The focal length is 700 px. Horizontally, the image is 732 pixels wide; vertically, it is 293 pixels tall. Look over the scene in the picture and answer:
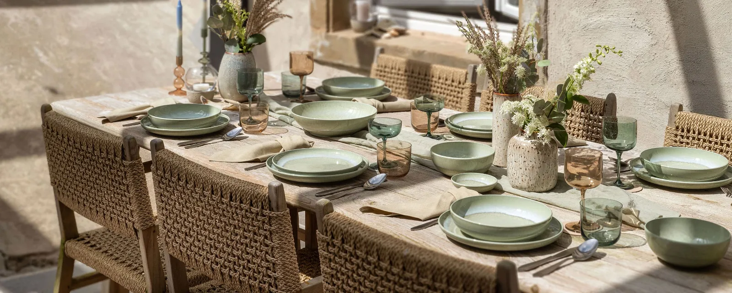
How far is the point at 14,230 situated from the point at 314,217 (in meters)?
2.34

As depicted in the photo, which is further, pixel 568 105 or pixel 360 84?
pixel 360 84

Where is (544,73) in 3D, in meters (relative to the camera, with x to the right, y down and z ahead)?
(0.82, -0.33, 3.22)

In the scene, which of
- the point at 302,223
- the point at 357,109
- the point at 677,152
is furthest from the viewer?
the point at 302,223

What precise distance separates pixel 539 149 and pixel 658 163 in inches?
16.7

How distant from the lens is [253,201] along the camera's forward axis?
4.88 ft

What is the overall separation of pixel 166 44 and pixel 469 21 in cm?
313

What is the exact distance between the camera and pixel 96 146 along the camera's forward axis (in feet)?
6.27

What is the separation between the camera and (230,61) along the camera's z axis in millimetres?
2668

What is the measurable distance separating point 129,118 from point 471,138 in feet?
3.96

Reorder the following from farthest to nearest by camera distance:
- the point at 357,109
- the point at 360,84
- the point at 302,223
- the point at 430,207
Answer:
the point at 302,223
the point at 360,84
the point at 357,109
the point at 430,207

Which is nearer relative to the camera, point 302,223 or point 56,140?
point 56,140

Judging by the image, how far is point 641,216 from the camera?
1.57 m

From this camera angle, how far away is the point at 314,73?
14.4ft

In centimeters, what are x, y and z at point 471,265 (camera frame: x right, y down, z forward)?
(17, 19, 110)

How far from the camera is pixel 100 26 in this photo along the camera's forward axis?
429 centimetres

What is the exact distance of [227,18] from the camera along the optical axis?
103 inches

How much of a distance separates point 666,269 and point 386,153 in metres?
0.78

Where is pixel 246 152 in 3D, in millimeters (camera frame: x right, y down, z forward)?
(-345, 17, 2035)

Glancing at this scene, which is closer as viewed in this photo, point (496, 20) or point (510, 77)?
point (510, 77)

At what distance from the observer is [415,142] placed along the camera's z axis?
2162 mm

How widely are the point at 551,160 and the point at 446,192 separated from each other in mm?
286

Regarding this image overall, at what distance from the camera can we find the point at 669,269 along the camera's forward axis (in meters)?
1.34
